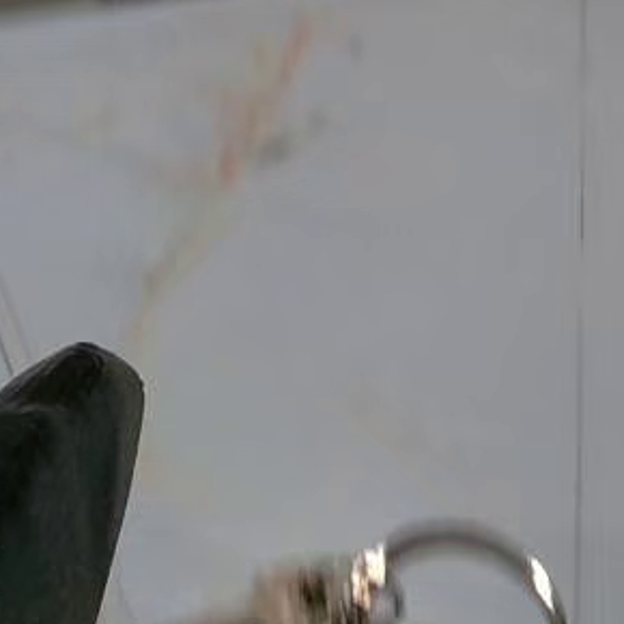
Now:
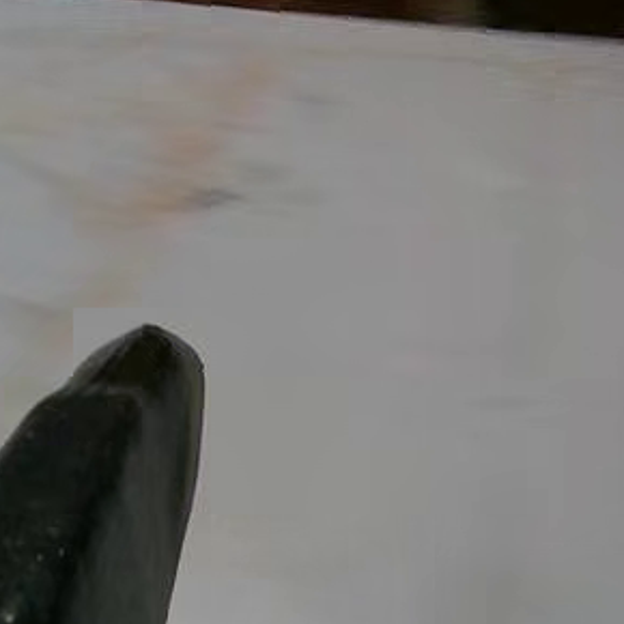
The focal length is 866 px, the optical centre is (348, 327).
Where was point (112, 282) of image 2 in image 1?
[199, 235]
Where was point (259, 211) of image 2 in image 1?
[320, 152]
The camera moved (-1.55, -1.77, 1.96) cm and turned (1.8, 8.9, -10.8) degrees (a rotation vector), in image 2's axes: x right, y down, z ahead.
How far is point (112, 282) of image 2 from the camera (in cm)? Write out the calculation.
In image 1: (199, 235)
Lens distortion: small
Without the rotation = (199, 235) rotated by (-1.8, -8.9, 10.8) degrees = (75, 219)
Disparity in y = 219 - 282 = -63 px
Pixels from centre = 219 - 327 = -108 px
Depth = (focal length * move down - pixels from centre * move ahead) / disparity = (866 * (-1.77) - (-108) * 1.96) / (-63) = (-1532.82 - (-211.68)) / (-63) = -1321.14 / (-63) = 21.0 cm
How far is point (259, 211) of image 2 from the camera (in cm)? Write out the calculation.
In image 1: (320, 152)
Lens distortion: small
Without the rotation = (320, 152) rotated by (-1.8, -8.9, 10.8) degrees = (216, 163)
Disparity in y = 163 - 211 = -48 px
Pixels from centre = 163 - 327 = -164 px
Depth = (focal length * move down - pixels from centre * move ahead) / disparity = (866 * (-1.77) - (-164) * 1.96) / (-48) = (-1532.82 - (-321.44)) / (-48) = -1211.38 / (-48) = 25.2 cm
